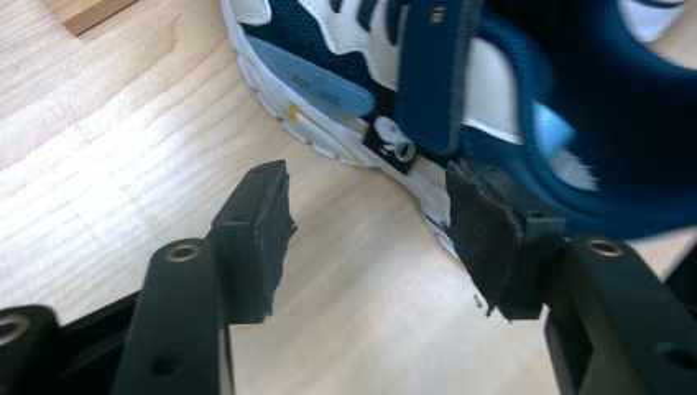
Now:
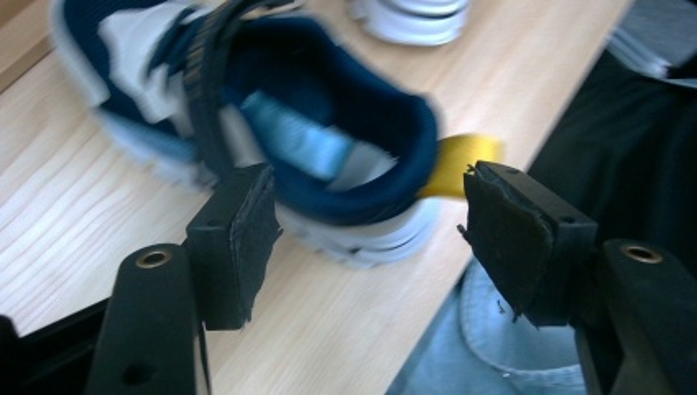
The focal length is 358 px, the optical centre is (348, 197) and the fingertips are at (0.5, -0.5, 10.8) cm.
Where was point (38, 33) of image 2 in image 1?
out of view
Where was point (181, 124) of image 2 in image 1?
[379, 61]
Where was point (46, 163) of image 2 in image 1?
[171, 88]
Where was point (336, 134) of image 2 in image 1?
[557, 116]
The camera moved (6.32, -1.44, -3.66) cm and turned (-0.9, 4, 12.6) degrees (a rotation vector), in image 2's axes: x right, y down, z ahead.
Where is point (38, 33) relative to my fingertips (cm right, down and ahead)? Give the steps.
Same point in image 1: out of view, so can't triangulate
Depth by eye ≈ 20.3 cm
Right of the camera ≈ -17.7 cm
Down from the camera ≈ -9.4 cm
From the fingertips = (right, down, depth) − fingertips = (-17.7, -9.4, 20.3) − (0.5, -0.5, 10.8) = (-18.2, -8.9, 9.5) cm
Between the fingers? no
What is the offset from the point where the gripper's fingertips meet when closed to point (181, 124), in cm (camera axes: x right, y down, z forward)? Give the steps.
Same point in image 1: (379, 61)
Lens distortion: small
With the camera's turn undone = (379, 61) rotated by (0.9, -4, -12.6) degrees = (323, 54)
Shift in x = 323 − 181 = 142 px
Pixels from centre = 323 − 348 = -25 px
Depth = (focal length × move right − pixels from centre × move ahead) / shift = (358 × 6.32 − (-25) × (-3.66)) / 142 = (2262.56 − 91.5) / 142 = 2171.06 / 142 = 15.3 cm
Right of the camera = (x − centre x) × depth / focal length = (181 − 348) × 15.3 / 358 = -7.1 cm
Down from the camera = (y − centre y) × depth / focal length = (124 − 197) × 15.3 / 358 = -3.1 cm
From the fingertips = (right, down, depth) − fingertips = (-7.1, -3.1, 15.3) − (0.5, -0.5, 10.8) = (-7.6, -2.6, 4.5) cm
Between the fingers? no
